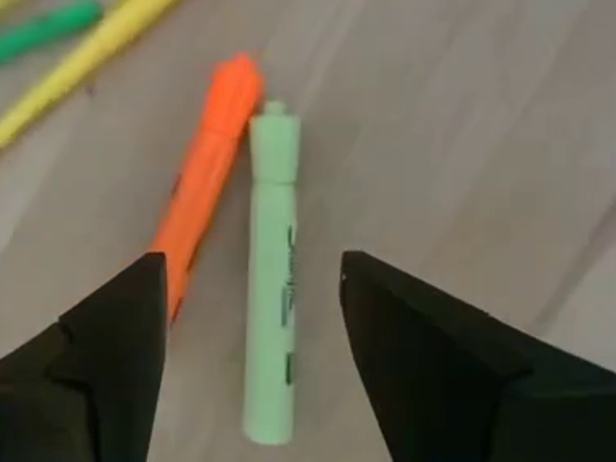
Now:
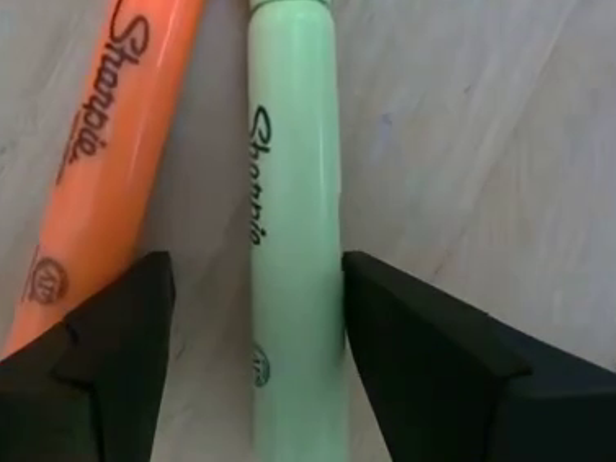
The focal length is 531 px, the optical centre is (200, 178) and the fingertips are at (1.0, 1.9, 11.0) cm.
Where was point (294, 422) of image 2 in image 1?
[265, 404]
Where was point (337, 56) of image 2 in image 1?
[297, 216]
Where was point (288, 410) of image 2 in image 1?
[261, 395]
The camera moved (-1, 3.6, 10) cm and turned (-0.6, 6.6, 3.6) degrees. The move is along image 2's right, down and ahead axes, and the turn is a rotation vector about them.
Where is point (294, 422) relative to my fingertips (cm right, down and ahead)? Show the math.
Match in image 1: (265, 404)
Lens distortion: small
Corrected for the turn = (265, 404) rotated by (0.6, -6.6, -3.6) degrees = (217, 393)
Parallax in x = 217 − 294 = -77 px
Pixels from centre = 217 − 200 = 17 px
Depth = (focal length × move right − pixels from centre × move ahead) ÷ parallax = (531 × (-1) − 17 × 10) ÷ (-77) = (-531 − 170) ÷ (-77) = -701 ÷ (-77) = 9.1 cm
Right of the camera = (x − centre x) × depth ÷ focal length = (294 − 200) × 9.1 ÷ 531 = 1.6 cm
Down from the camera = (y − centre y) × depth ÷ focal length = (422 − 178) × 9.1 ÷ 531 = 4.2 cm
From the fingertips = (right, down, depth) − fingertips = (1.6, 4.2, 9.1) − (1.0, 1.9, 11.0) = (0.6, 2.3, -1.9) cm
Would the fingertips close on that exact spot? maybe
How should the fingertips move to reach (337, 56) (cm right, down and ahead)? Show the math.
Match in image 1: (297, 216)
Lens distortion: small
Corrected for the turn = (297, 216) rotated by (0.6, -6.6, -3.6) degrees = (237, 206)
Parallax in y = 206 − 56 = 150 px
Pixels from centre = 206 − 178 = 28 px
Depth = (focal length × move down − pixels from centre × move ahead) ÷ parallax = (531 × 3.6 − 28 × 10) ÷ 150 = (1911.6 − 280) ÷ 150 = 1631.6 ÷ 150 = 10.9 cm
Right of the camera = (x − centre x) × depth ÷ focal length = (337 − 200) × 10.9 ÷ 531 = 2.8 cm
Down from the camera = (y − centre y) × depth ÷ focal length = (56 − 178) × 10.9 ÷ 531 = -2.5 cm
From the fingertips = (right, down, depth) − fingertips = (2.8, -2.5, 10.9) − (1.0, 1.9, 11.0) = (1.8, -4.4, -0.1) cm
Would the fingertips close on that exact spot? no
